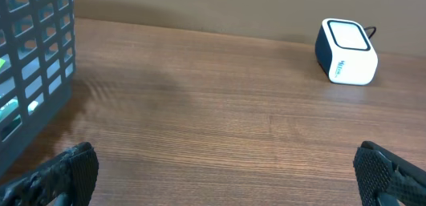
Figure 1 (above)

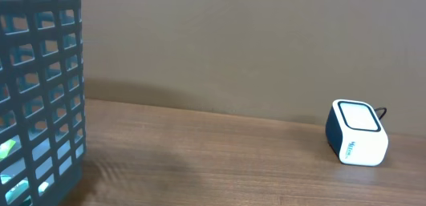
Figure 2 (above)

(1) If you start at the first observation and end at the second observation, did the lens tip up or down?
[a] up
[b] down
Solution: [a]
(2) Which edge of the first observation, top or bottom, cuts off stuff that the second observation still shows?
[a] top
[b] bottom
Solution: [a]
